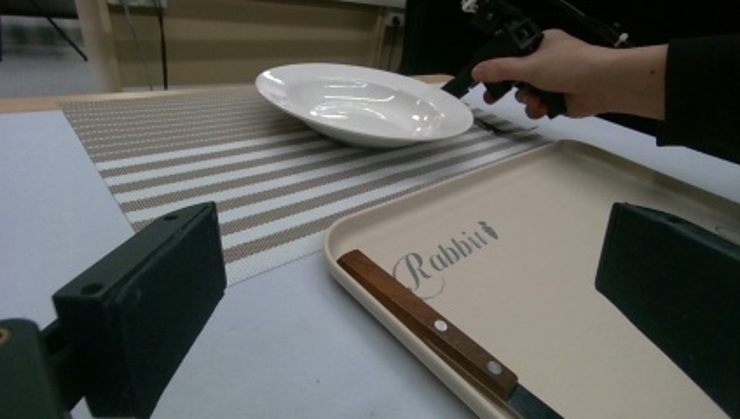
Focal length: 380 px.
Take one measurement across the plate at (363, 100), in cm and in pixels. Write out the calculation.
Real size ~ 19.6 cm
Edges: (257, 90), (471, 123)
Size in pixels = sqrt((471 - 257)**2 + (123 - 90)**2) = 217 px
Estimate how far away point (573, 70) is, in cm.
36.7
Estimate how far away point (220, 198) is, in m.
0.245
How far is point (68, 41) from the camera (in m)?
2.642
